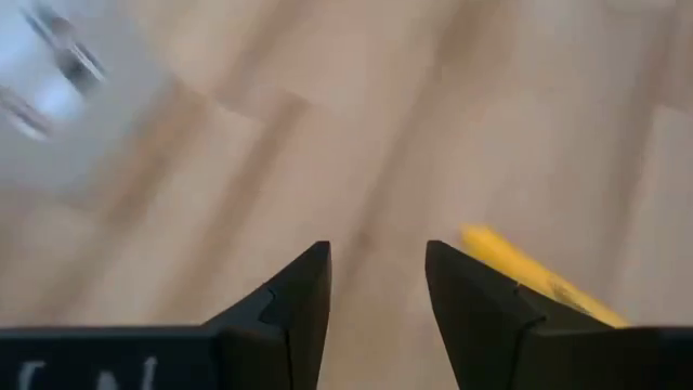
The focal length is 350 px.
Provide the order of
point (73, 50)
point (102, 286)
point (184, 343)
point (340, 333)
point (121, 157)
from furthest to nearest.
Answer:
point (73, 50) > point (121, 157) > point (102, 286) > point (340, 333) > point (184, 343)

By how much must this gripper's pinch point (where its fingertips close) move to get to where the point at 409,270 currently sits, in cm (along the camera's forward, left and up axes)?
(8.9, -2.4, -2.2)

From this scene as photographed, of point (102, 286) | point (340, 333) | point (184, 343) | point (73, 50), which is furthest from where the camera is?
point (73, 50)

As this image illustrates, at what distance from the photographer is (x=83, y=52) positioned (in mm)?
276

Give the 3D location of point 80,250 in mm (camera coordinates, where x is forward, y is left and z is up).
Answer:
(222, 172, -34)

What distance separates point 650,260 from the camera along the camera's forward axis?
18.7cm

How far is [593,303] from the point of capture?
0.181 m

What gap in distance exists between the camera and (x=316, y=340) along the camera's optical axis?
8.1 cm

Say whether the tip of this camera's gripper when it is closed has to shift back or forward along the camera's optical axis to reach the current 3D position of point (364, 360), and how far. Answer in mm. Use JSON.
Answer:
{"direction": "forward", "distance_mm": 76}

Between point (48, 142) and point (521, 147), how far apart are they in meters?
0.325

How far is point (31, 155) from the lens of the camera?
25.0cm

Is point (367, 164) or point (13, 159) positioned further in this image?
point (13, 159)

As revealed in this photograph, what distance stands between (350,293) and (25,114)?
273 mm

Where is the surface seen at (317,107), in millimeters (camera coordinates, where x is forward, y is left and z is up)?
(240, 22, 62)

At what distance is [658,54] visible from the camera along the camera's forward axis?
0.227m

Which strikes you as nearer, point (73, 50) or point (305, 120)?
point (305, 120)

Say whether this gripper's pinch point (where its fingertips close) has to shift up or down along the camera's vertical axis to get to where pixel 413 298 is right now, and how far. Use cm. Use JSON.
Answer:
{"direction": "down", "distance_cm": 3.6}

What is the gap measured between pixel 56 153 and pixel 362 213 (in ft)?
0.727

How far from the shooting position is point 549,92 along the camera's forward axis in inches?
8.91

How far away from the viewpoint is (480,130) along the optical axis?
223 mm

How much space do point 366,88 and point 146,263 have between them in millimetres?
182

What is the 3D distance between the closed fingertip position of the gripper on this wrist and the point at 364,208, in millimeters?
105

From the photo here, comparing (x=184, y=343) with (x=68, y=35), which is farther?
(x=68, y=35)

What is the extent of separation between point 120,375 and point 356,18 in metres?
0.276

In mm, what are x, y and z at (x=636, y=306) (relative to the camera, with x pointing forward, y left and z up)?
(181, -150, -56)

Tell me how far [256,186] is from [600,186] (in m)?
0.208

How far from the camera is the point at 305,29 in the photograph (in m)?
0.265
